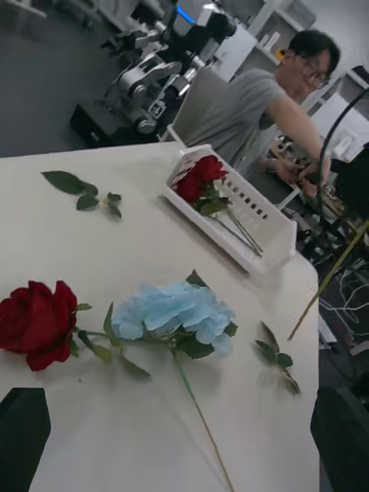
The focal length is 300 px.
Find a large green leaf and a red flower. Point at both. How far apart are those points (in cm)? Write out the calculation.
Large green leaf: at (108, 328), depth ≈ 37.4 cm
Red flower: at (36, 321), depth ≈ 28.3 cm
Offset in the image plane ≈ 5.5 cm
Depth offset = 37.4 - 28.3 = 9.1 cm
Straight-line distance = √(offset in the image plane² + depth offset²) = √(5.5² + 9.1²) = 10.6 cm
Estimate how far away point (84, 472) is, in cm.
28.5
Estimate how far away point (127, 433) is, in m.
0.331
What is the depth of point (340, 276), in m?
3.471
